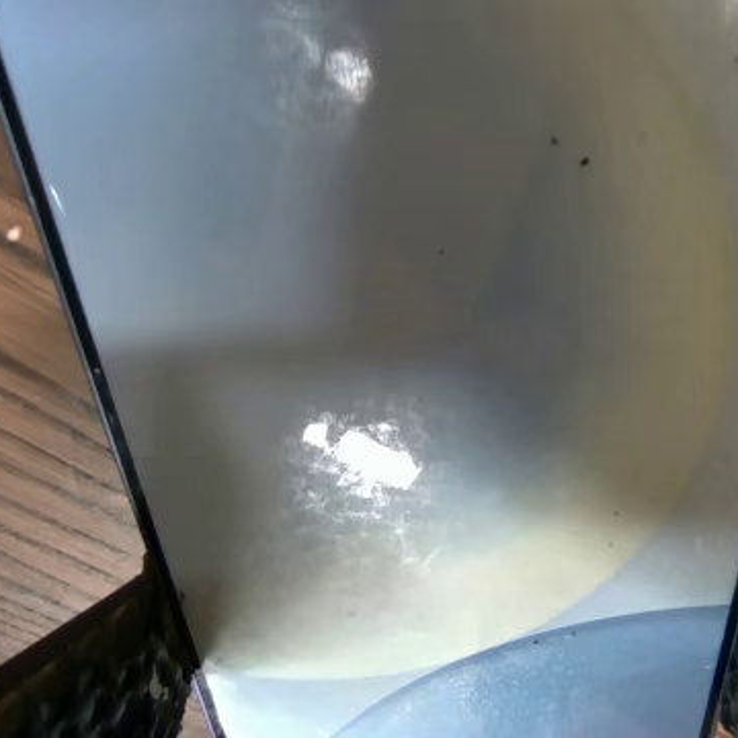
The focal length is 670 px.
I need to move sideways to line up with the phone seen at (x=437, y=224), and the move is 0.2 cm left.
